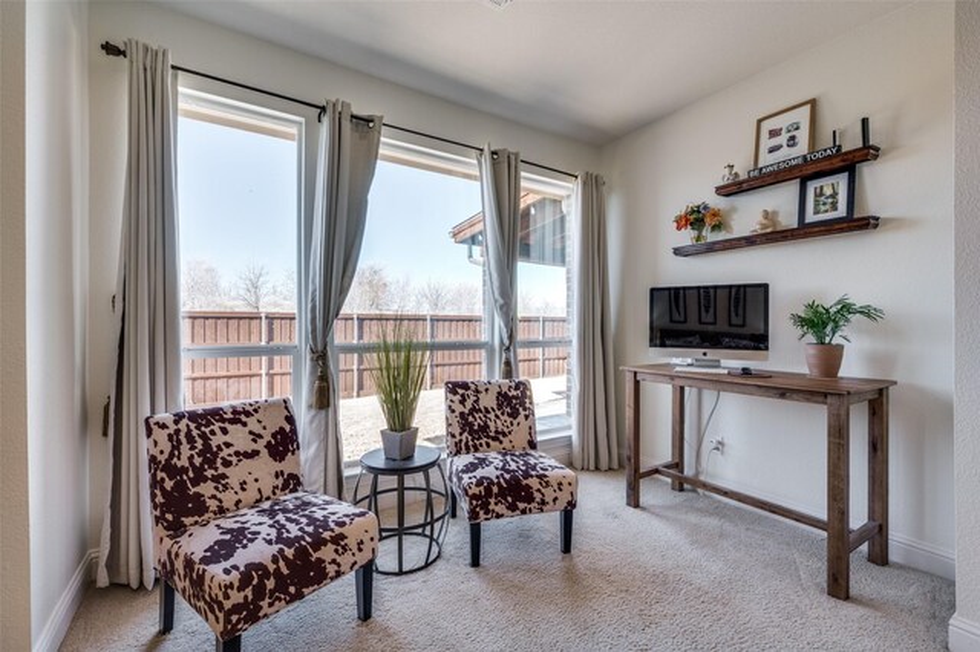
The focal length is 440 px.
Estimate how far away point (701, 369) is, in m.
2.53
